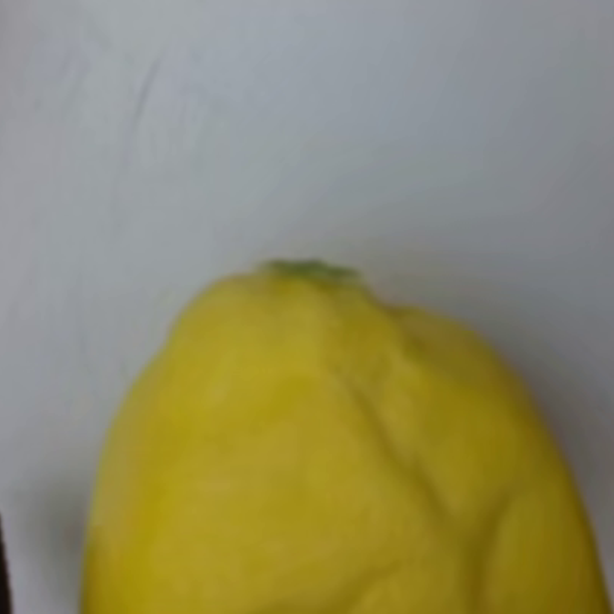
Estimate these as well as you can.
left/right shift for the lemon:
0.1 inches left.
up/down move to align with the lemon (tool frame):
0.7 inches up.
